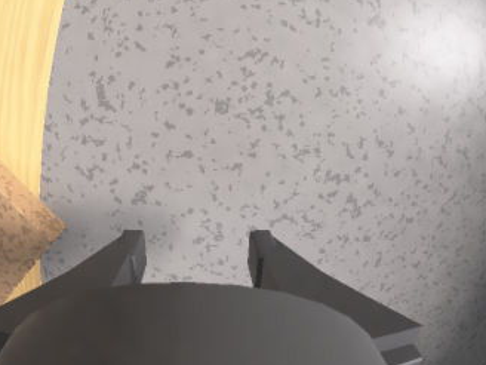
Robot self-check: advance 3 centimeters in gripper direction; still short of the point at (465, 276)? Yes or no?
Yes.
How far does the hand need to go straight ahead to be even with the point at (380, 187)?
0.042 meters.
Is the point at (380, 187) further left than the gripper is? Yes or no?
No.
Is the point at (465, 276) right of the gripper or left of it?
Right.
